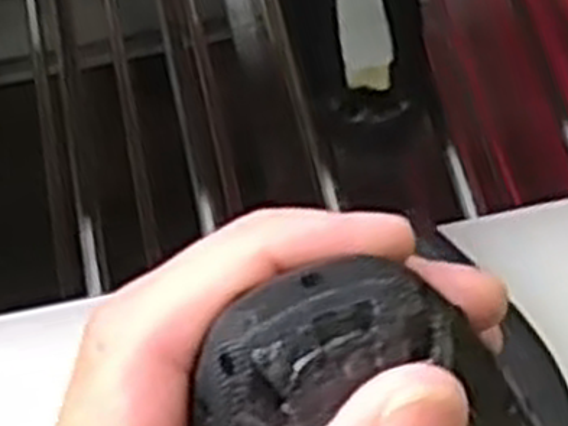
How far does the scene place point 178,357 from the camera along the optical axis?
191 mm

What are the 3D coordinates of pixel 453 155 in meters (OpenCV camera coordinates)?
(0.088, -0.030, 0.598)

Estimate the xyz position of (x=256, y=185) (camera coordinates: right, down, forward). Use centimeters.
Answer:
(-2.0, -2.0, 84.9)

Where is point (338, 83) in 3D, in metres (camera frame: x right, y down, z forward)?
(0.028, -0.066, 0.585)

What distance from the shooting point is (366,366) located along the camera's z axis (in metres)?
0.18

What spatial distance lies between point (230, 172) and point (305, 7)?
0.24 m

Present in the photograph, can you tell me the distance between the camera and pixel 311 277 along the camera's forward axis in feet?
0.62

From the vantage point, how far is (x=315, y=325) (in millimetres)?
183

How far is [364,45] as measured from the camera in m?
0.58

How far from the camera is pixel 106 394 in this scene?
18.6 cm

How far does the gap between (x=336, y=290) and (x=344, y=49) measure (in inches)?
16.17

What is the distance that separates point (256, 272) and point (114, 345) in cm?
2.7

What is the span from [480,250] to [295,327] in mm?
323

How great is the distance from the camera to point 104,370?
0.616 ft

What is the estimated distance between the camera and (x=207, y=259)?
0.19 m

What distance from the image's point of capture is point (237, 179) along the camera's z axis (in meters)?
0.84
